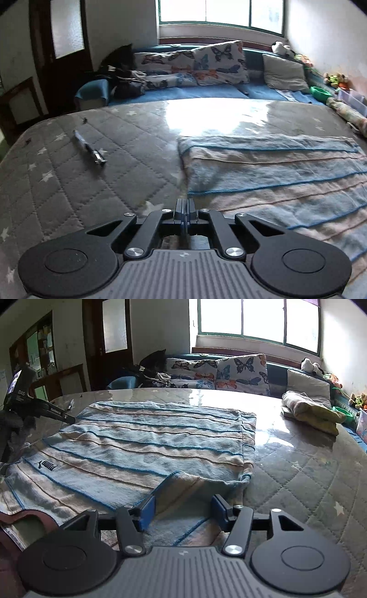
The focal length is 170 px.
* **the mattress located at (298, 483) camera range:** 7 inches.
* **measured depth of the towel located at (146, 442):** 11 inches.
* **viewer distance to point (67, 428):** 13 inches.
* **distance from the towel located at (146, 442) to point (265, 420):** 10 inches.
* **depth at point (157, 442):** 11 inches.
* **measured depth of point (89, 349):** 78 inches.
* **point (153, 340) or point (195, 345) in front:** Point (153, 340).
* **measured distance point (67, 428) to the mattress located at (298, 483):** 18 inches.
